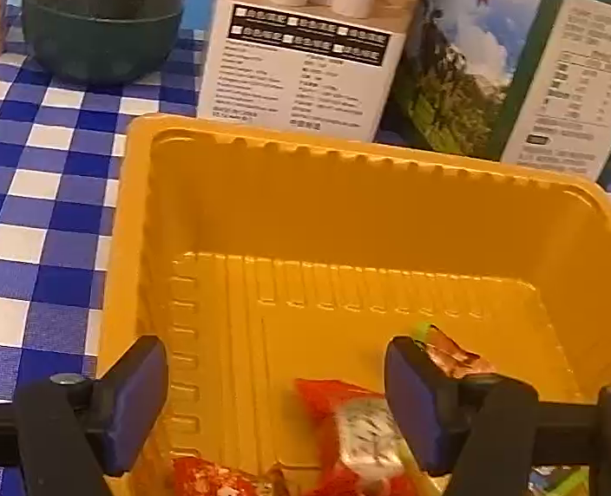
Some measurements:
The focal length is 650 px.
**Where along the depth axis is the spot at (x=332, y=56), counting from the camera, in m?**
About 0.43 metres.

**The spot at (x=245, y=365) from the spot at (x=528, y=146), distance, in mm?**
The distance is about 242 millimetres.

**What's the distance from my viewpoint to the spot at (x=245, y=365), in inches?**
Roughly 11 inches.

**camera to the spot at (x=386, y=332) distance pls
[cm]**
33 centimetres.

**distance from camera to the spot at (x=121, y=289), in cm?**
Somewhere near 22 centimetres.

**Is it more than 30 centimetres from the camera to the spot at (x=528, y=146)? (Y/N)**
Y

